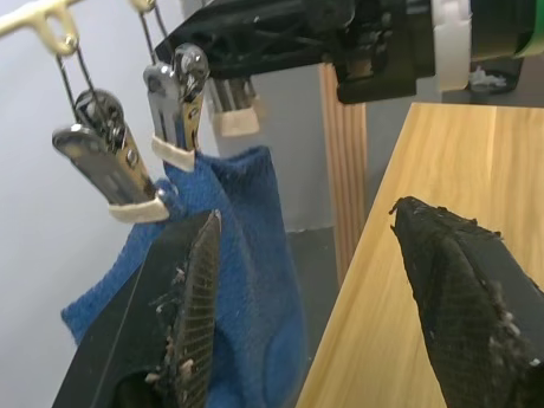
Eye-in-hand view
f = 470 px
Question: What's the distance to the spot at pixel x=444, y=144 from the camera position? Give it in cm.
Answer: 48.0

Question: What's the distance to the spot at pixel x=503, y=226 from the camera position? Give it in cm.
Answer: 37.6

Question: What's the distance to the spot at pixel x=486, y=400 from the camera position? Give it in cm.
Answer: 6.6

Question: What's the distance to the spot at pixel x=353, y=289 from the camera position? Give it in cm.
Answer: 34.6

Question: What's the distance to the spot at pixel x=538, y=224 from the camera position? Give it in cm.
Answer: 37.2

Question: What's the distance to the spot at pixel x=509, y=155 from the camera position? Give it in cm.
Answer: 44.7

